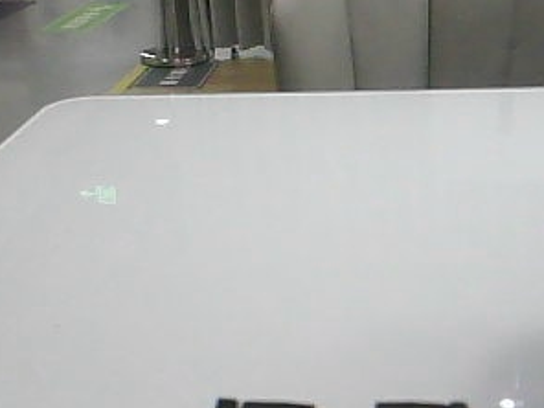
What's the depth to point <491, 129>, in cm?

79.5 cm

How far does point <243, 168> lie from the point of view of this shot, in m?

0.736 m

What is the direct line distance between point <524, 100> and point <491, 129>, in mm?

96 mm

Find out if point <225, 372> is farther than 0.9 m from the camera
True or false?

False

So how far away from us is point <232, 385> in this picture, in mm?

452 mm

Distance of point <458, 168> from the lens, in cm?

71.1 cm

